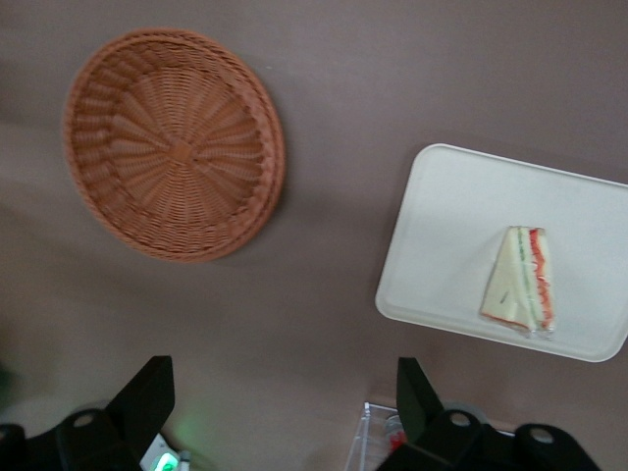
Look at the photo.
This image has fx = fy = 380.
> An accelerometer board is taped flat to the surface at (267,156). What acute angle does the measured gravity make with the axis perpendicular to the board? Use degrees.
51
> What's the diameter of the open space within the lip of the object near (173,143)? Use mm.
274
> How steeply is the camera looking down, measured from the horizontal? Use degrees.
73
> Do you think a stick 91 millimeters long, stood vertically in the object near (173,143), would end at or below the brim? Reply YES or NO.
NO
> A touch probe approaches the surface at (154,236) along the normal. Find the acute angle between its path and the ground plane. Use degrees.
41
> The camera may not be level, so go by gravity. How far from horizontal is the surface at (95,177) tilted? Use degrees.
57
